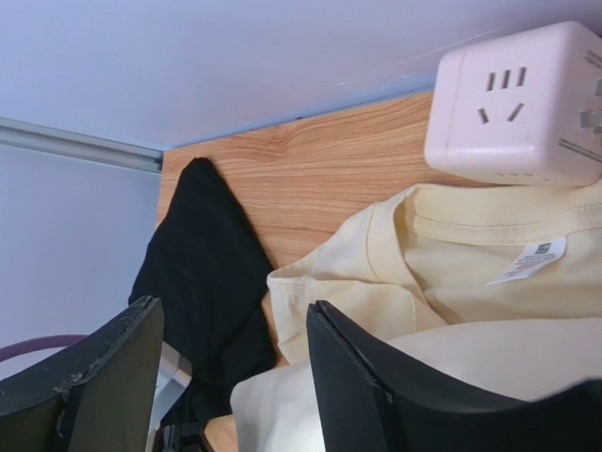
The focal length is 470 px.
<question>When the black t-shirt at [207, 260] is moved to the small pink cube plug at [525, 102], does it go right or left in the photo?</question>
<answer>right</answer>
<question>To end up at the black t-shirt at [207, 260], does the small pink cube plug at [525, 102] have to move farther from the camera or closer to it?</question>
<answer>farther</answer>
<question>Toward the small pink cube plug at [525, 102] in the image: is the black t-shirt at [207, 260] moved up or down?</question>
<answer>up</answer>
